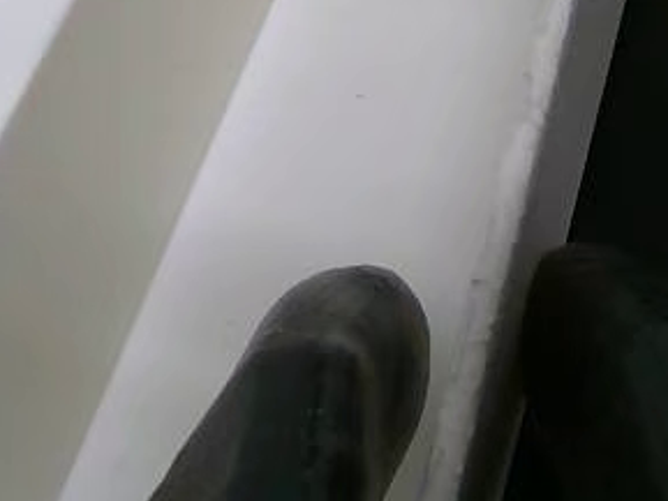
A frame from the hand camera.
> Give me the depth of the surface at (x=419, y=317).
8.9 centimetres.
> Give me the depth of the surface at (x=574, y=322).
8.0 centimetres.
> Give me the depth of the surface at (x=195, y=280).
15.9 centimetres.
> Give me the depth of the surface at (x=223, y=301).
15.3 centimetres.
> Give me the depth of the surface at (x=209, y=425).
7.2 centimetres.
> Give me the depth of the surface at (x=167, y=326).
15.5 centimetres.
